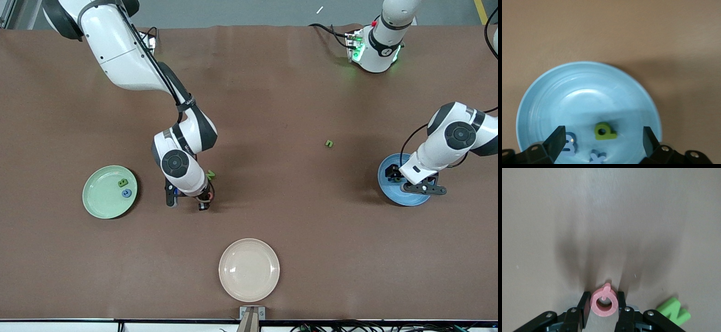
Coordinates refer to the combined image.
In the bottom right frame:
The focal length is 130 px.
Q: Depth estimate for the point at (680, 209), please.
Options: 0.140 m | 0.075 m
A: 0.140 m
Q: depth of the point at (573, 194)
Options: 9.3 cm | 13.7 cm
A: 13.7 cm
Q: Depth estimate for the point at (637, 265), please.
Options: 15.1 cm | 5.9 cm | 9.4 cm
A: 15.1 cm
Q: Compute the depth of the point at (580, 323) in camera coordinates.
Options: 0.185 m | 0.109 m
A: 0.109 m
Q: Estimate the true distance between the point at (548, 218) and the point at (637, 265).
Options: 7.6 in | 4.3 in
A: 4.3 in
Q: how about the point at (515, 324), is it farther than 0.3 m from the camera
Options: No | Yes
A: No
